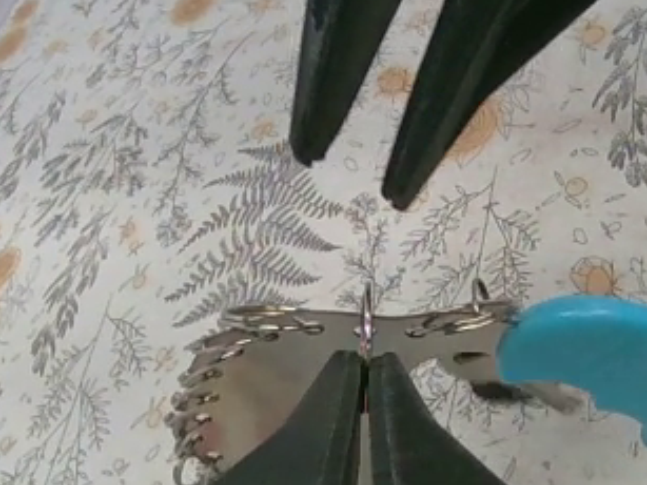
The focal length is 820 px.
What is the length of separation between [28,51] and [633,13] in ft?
1.57

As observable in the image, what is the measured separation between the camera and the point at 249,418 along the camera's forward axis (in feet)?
0.56

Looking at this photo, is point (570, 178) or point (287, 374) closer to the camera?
point (287, 374)

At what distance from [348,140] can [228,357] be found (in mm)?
279

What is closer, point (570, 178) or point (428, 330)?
point (428, 330)

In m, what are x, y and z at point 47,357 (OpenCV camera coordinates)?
(-0.148, 0.062, 0.451)

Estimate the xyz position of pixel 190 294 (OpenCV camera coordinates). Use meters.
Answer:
(-0.067, 0.026, 0.423)

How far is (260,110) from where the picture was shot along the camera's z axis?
479mm

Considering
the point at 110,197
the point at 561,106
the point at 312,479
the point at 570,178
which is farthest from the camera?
the point at 110,197

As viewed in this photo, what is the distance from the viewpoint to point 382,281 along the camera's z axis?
366 mm

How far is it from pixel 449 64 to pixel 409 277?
0.756 ft

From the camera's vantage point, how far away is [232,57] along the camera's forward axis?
52.4 cm

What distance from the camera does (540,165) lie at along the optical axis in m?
0.36

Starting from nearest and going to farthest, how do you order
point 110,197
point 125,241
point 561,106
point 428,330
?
point 428,330 < point 561,106 < point 125,241 < point 110,197

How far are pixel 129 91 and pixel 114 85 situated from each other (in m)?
0.02

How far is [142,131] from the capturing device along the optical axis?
527mm

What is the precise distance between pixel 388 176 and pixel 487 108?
25.8 centimetres

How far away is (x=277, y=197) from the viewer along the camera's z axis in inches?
16.99

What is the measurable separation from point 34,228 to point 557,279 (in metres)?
0.34

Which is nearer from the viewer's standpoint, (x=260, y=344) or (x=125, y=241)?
(x=260, y=344)

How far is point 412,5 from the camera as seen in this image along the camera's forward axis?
465 mm

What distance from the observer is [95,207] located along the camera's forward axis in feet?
1.66

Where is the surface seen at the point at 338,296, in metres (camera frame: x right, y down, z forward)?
(0.007, 0.025, 0.374)
